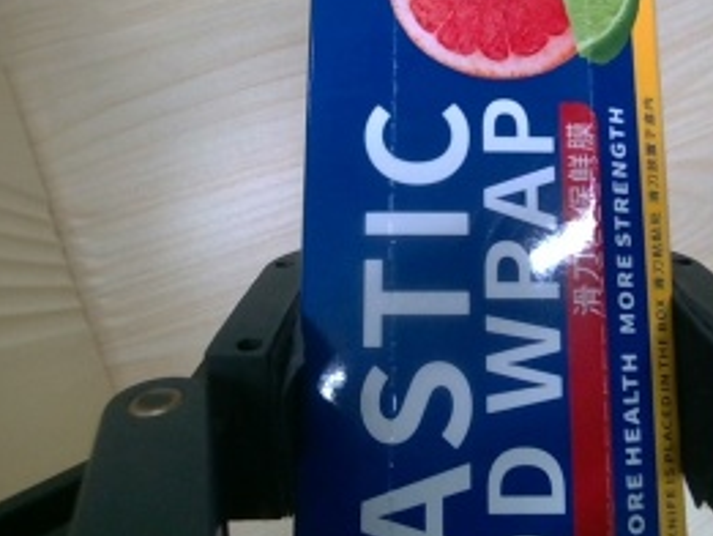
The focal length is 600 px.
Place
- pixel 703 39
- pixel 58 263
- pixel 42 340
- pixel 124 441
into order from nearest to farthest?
pixel 124 441, pixel 42 340, pixel 58 263, pixel 703 39

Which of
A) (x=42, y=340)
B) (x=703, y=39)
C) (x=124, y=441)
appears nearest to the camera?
(x=124, y=441)

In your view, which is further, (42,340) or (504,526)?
(42,340)

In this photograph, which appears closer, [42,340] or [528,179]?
[528,179]

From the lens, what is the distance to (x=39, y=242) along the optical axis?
23.9 centimetres

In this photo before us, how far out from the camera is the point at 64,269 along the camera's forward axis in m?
0.255

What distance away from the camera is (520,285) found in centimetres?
8.3

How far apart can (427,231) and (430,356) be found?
1.8 centimetres

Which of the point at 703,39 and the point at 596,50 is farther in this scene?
the point at 703,39

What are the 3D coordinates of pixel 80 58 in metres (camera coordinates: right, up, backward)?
(-0.116, 0.089, -0.263)

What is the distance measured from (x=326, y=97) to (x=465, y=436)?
53 millimetres

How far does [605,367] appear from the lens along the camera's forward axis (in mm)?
81

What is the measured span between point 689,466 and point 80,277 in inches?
9.67

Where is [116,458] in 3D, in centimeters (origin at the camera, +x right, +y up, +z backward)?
(-2.4, -1.9, -6.3)

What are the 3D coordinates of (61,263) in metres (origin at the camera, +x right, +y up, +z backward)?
(-0.118, 0.002, -0.253)

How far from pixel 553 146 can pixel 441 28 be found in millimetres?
25

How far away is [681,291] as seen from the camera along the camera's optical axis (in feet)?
0.275

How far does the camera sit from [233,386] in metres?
0.074

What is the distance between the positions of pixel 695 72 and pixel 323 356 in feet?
0.980

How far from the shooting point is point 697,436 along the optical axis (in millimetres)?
76

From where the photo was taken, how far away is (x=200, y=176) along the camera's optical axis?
10.58 inches

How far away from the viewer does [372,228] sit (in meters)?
0.086

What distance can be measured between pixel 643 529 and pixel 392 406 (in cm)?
3.8
